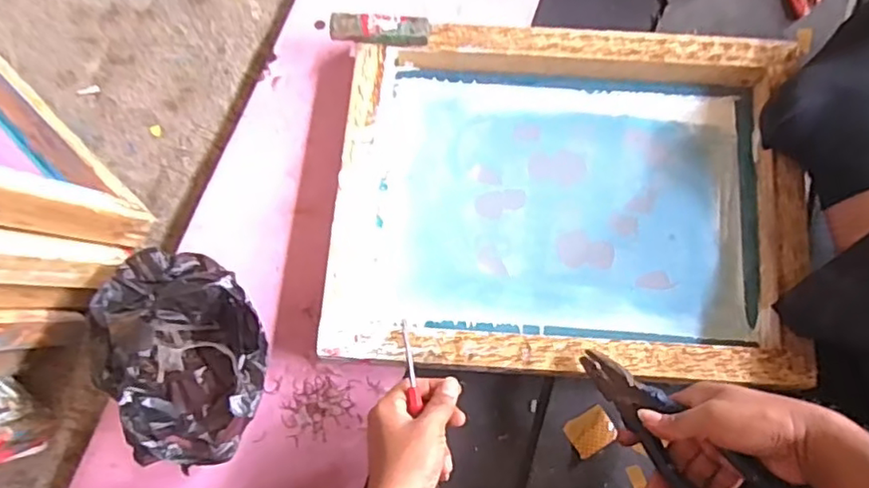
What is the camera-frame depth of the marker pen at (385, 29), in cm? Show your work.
Edge pixels: (328, 26), (430, 33)
True size parallel to the image plane ≈ 11.0 cm
Size in pixels = sqrt((430 - 328)^2 + (33 - 26)^2) = 102 px
Focal length ≈ 610 px
Distance from the camera = focal length * true size / size in pixels = 610 * 11.0 / 102 = 65.8 cm
